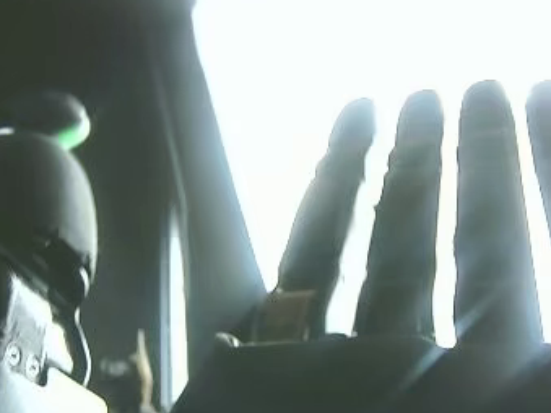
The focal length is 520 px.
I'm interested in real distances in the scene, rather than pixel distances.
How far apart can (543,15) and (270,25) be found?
0.293 m

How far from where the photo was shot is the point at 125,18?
0.665 metres

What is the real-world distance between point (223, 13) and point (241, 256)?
0.305m

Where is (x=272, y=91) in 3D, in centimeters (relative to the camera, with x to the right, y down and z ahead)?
(-0.3, -13.5, 60.6)

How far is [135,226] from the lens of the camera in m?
0.675

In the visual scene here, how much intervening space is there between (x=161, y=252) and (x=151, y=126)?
0.160 m

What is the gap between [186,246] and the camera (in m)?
0.646

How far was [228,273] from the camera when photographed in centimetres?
68.8

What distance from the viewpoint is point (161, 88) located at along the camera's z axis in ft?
2.158

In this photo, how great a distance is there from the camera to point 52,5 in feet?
2.324

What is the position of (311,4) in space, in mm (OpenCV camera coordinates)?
(40, -225, 560)

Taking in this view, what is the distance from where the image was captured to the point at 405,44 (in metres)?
0.530

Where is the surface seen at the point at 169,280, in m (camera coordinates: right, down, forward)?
(-0.124, 0.088, 0.628)

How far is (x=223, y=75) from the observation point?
0.627 m

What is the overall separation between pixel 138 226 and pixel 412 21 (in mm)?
414

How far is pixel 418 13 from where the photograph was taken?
51.6 cm

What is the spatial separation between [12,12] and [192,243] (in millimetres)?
428

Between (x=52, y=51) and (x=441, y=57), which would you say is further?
(x=52, y=51)

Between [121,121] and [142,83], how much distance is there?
0.058 m
